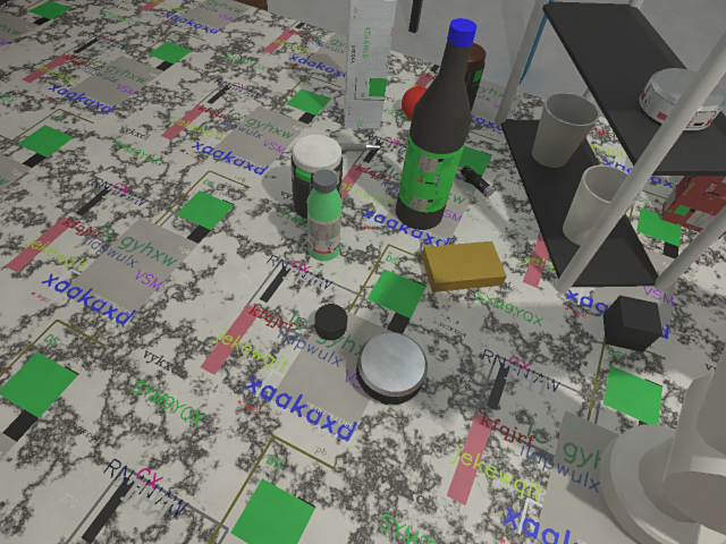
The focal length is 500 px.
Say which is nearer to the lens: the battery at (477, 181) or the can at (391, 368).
It looks like the can is nearer.

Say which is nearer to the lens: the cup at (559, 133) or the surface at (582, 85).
It looks like the cup at (559, 133) is nearer.

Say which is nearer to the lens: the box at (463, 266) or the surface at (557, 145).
It looks like the box at (463, 266) is nearer.

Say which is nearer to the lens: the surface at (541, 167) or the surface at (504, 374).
It looks like the surface at (504, 374) is nearer.

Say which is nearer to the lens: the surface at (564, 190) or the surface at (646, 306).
It looks like the surface at (646, 306) is nearer.

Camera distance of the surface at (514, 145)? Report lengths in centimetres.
Looks like 90.1 cm.

